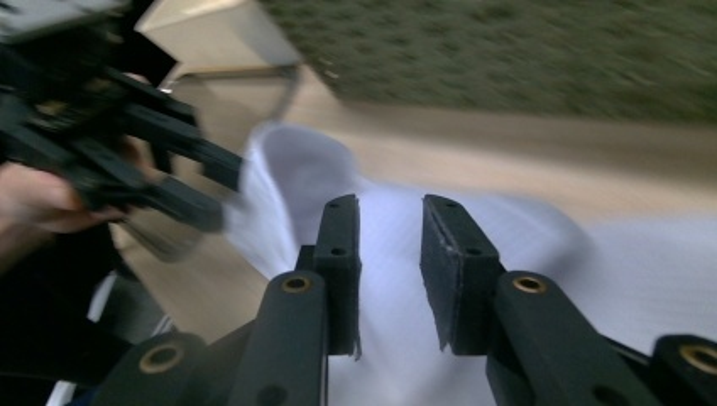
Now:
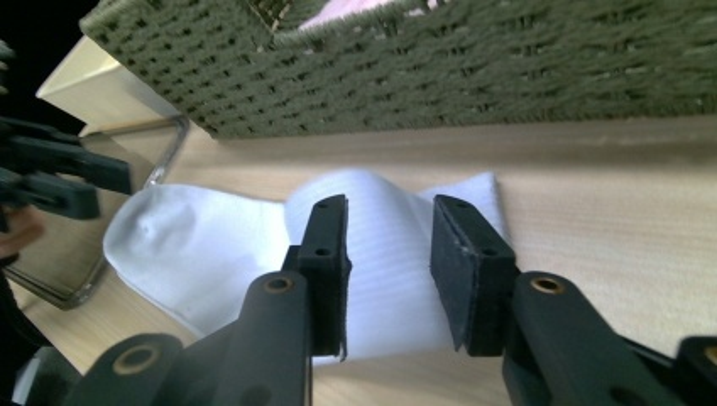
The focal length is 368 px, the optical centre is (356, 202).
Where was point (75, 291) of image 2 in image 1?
[175, 245]
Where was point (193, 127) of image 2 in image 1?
[308, 82]
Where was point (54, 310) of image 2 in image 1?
[154, 260]
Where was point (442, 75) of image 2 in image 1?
out of view
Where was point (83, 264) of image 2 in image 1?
hidden
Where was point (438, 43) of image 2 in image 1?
out of view
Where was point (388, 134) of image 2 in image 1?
[601, 125]
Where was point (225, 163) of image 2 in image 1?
[350, 129]
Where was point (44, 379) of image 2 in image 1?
[116, 296]
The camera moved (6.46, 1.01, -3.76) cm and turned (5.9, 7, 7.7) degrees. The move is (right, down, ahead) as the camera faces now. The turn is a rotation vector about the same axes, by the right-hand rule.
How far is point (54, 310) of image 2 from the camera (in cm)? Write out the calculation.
Same point in image 1: (154, 260)
Lens distortion: small
Without the rotation = (154, 260) rotated by (-5.9, -7, -7.7) degrees = (98, 339)
Disparity in x = 98 - 54 = 44 px
Pixels from centre = 98 - 356 = -258 px
Depth = (focal length * move right - pixels from centre * move ahead) / disparity = (368 * 6.46 - (-258) * (-3.76)) / 44 = (2377.28 - 970.08) / 44 = 1407.2 / 44 = 32.0 cm
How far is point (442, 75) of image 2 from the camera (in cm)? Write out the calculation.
Same point in image 1: out of view, so can't triangulate
Estimated depth ~ 16.1 cm
